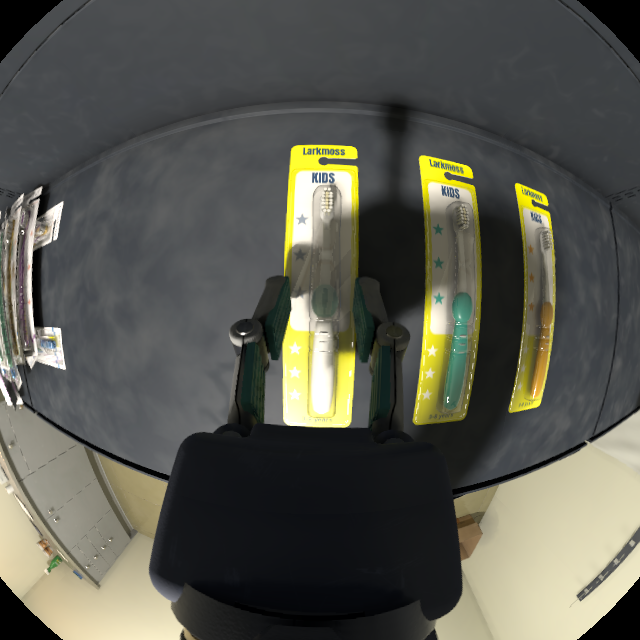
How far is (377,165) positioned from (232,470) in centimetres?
19.6

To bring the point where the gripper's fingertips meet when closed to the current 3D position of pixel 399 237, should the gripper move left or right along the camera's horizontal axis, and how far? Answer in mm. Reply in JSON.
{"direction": "right", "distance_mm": 55}

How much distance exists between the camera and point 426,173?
0.156 m

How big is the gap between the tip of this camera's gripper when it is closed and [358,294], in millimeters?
22

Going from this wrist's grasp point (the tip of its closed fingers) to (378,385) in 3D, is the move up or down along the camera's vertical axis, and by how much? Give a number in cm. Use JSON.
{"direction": "down", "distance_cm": 3.0}

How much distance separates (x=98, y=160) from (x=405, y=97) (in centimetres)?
32.0

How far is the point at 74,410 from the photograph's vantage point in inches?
7.24

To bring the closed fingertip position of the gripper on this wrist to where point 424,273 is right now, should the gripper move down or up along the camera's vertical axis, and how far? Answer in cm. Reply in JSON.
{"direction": "up", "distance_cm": 2.6}

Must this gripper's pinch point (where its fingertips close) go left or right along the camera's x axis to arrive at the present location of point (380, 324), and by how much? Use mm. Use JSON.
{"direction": "right", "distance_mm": 26}

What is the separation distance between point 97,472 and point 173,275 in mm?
2511

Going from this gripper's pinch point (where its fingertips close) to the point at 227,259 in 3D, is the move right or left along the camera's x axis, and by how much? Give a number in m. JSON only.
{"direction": "left", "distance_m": 0.067}

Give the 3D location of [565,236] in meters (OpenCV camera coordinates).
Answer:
(0.255, -0.087, 0.155)

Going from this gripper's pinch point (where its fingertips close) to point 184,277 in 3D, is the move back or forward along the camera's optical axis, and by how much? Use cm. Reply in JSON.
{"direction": "forward", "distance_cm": 3.1}

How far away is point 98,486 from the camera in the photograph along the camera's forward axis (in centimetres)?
113.7

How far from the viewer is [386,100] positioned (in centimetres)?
14.3

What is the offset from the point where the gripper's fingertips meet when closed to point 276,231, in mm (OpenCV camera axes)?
(-31, -55, 27)

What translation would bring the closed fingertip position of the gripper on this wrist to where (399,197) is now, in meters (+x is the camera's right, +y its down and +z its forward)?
(0.057, -0.083, 0.023)

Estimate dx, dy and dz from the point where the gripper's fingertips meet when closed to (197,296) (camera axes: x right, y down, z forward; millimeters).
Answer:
(-92, -11, 32)

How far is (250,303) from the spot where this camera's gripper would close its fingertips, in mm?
59

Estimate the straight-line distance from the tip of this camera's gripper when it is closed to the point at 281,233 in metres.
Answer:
0.066
